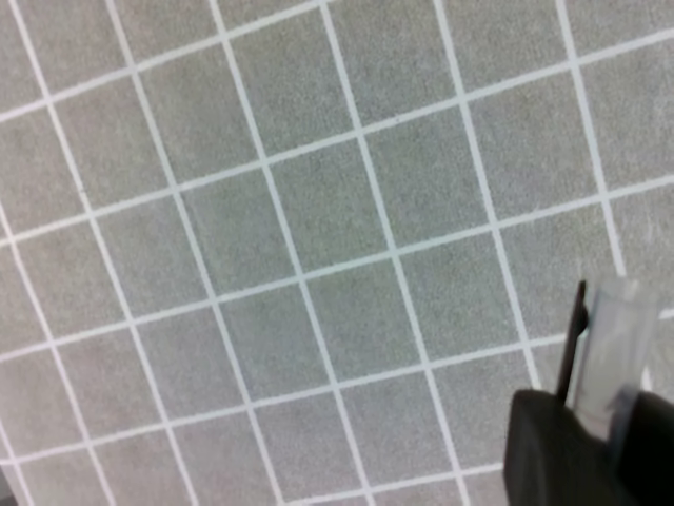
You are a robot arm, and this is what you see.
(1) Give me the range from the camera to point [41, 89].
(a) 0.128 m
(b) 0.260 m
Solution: (b)
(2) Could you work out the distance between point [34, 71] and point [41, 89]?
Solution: 0.007 m
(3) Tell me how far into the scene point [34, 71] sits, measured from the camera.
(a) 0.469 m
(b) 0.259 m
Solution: (b)
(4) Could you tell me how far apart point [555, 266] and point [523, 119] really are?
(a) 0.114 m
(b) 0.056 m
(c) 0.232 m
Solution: (b)
